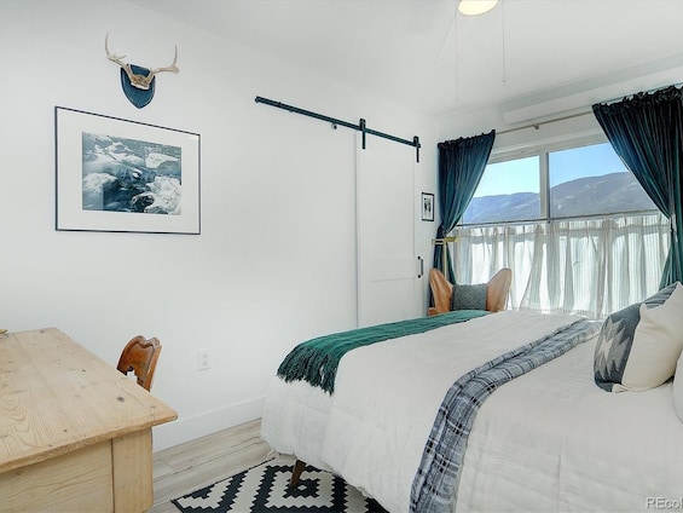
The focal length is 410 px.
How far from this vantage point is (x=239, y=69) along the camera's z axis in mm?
2957

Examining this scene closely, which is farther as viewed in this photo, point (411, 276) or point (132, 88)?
point (411, 276)

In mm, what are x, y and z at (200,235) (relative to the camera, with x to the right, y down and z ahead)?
(-945, -141, 2732)

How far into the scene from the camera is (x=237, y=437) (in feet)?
8.76

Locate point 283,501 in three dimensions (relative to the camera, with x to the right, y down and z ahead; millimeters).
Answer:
(-271, 1141, 1912)

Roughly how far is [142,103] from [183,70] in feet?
1.23

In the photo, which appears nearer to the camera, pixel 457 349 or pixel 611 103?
pixel 457 349

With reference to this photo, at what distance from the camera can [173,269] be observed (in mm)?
2616

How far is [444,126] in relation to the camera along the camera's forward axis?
4657 millimetres

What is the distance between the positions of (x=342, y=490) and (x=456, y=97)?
3552 mm

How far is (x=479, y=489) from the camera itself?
1.27m

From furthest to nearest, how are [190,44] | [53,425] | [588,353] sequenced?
[190,44] > [588,353] > [53,425]

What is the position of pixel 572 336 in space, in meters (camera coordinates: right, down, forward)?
(1.16, 0.40, 2.07)

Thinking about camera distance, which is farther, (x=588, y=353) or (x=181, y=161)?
(x=181, y=161)

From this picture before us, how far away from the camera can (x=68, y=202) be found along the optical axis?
7.21 feet

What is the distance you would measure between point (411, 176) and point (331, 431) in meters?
3.19

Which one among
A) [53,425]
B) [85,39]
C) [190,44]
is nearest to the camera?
[53,425]

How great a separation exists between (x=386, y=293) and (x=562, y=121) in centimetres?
227

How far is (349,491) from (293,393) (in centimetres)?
55

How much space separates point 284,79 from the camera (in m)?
3.23

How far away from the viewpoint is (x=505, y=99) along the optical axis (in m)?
4.07

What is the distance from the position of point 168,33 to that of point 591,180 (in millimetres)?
3585

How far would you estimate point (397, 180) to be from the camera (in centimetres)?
421
